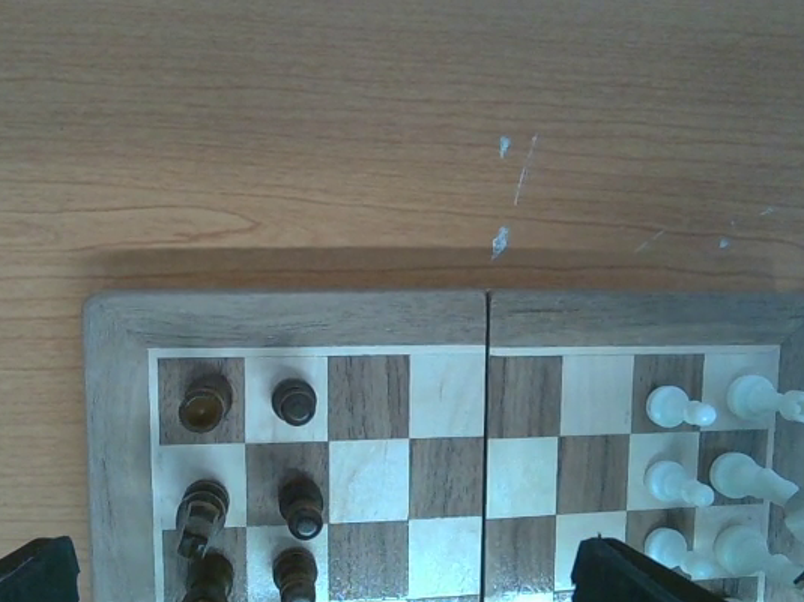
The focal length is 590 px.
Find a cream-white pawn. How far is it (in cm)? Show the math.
Pixel: (669, 406)
Opposite edges: (646, 406), (711, 406)
Size in pixels = 711 - 646 = 65 px
Physical size ≈ 2.2 cm
Depth = focal length × physical size / size in pixels = 590 × 2.2 / 65 = 20.0 cm
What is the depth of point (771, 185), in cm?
24.9
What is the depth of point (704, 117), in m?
0.24
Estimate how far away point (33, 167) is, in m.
0.22
